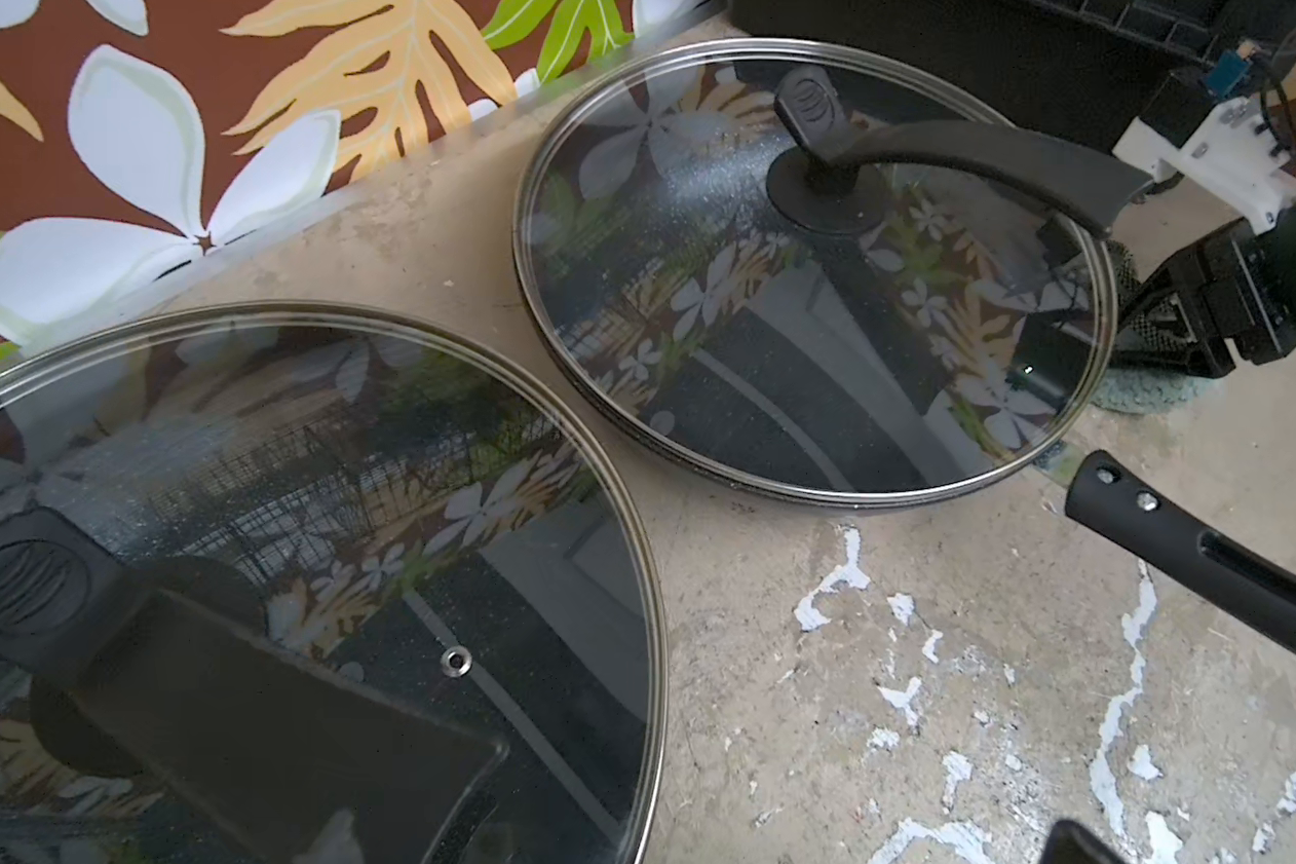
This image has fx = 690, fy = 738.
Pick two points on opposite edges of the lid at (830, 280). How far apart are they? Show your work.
Actual span: about 29.8 cm
Edges: (545, 138), (1080, 405)
Span in the image = sqrt((1080 - 545)^2 + (405 - 138)^2) = 598 px
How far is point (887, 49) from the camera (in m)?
0.556
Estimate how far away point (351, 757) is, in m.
0.141
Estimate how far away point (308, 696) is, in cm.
14.9
